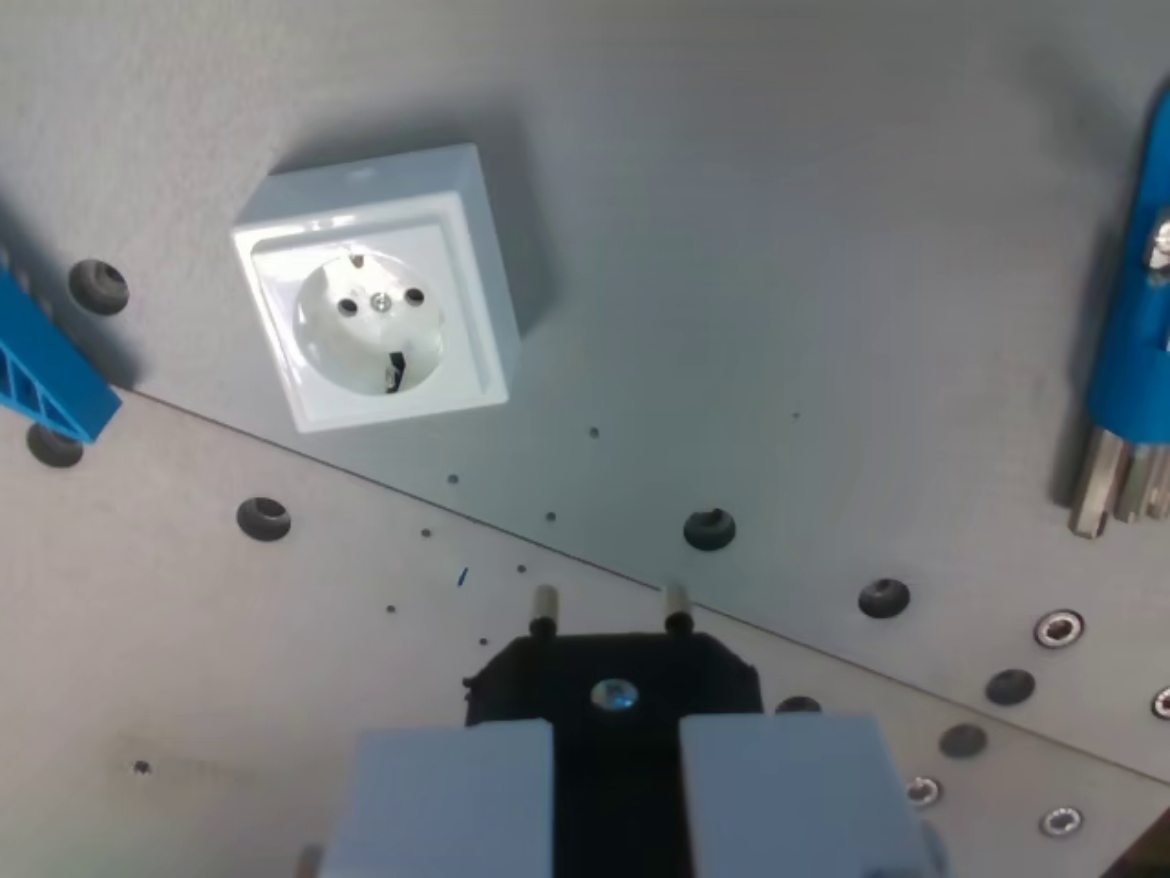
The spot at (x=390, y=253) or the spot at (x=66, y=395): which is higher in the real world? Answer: spot at (x=390, y=253)
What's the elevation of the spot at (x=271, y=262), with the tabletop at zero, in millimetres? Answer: 48
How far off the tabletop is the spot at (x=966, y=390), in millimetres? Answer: 0
